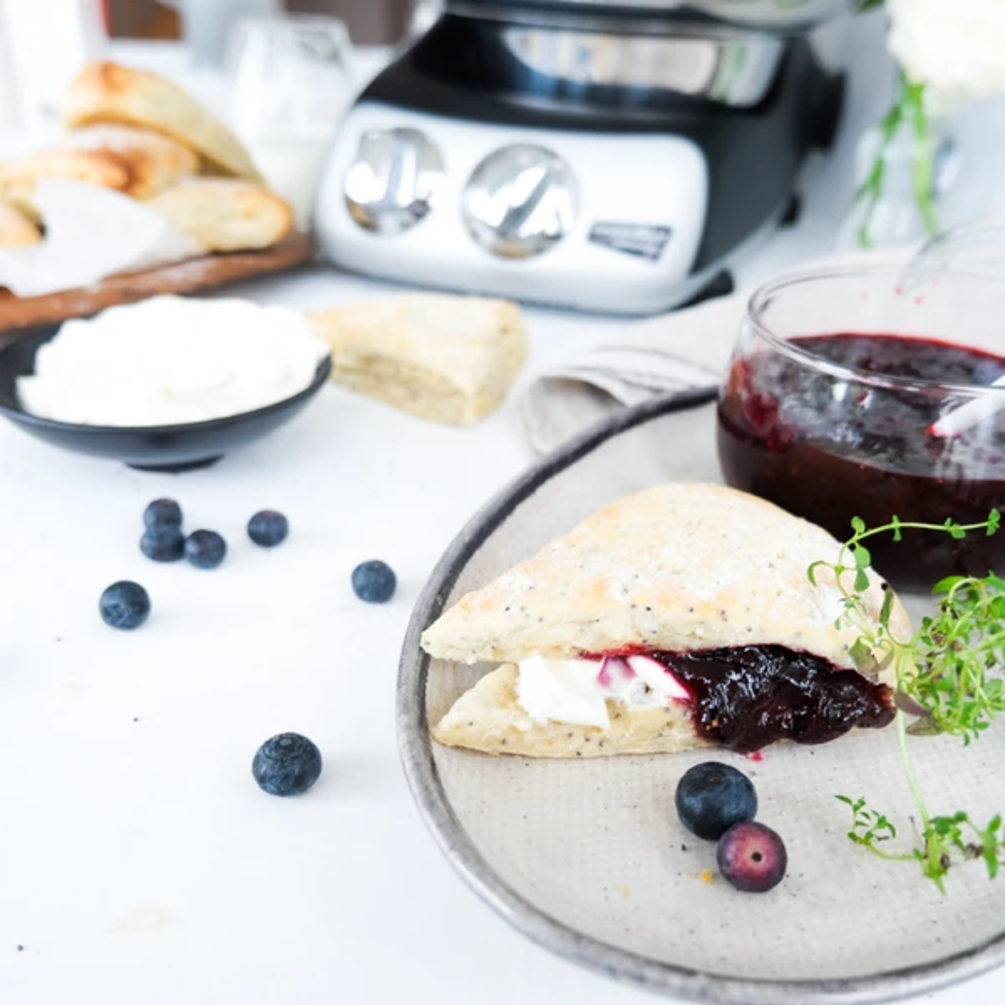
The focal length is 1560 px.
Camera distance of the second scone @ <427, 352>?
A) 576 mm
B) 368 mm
A) 576 mm
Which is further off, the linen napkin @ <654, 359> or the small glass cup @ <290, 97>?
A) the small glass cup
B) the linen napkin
A) the small glass cup
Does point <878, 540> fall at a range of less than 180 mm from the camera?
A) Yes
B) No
B) No
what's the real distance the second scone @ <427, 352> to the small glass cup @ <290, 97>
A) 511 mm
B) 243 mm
B) 243 mm
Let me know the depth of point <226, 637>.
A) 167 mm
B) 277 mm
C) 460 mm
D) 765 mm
C) 460 mm
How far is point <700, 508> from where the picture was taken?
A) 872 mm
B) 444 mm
B) 444 mm
